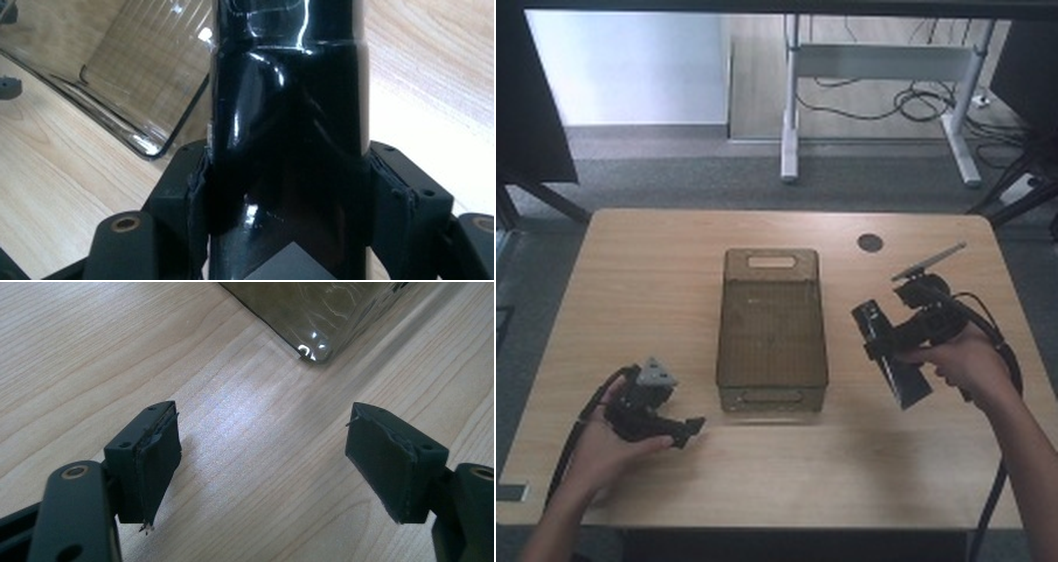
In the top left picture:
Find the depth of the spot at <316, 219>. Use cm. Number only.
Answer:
7.5
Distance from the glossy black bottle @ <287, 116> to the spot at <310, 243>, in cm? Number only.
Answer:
3.0
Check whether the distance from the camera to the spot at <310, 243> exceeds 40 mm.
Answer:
yep
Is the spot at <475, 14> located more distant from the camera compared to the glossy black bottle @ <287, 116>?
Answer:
yep
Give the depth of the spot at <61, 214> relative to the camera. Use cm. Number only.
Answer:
27.8
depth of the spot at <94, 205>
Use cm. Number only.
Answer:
27.0
